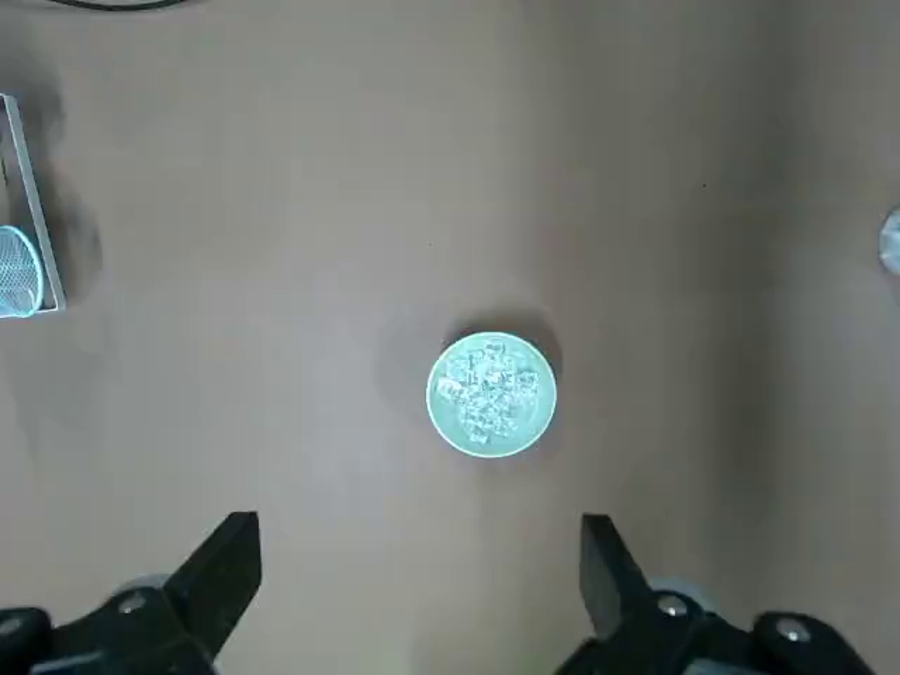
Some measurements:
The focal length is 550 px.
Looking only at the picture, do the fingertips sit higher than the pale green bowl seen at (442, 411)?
No.
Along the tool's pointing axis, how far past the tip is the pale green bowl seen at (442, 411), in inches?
The pale green bowl seen at (442, 411): 17.1 inches.
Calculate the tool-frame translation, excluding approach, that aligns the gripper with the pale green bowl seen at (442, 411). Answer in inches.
Move 0.4 inches to the left and 3.0 inches down.
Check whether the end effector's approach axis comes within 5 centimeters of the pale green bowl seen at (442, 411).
no
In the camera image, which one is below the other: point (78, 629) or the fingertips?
In the camera image, point (78, 629) is below the fingertips.
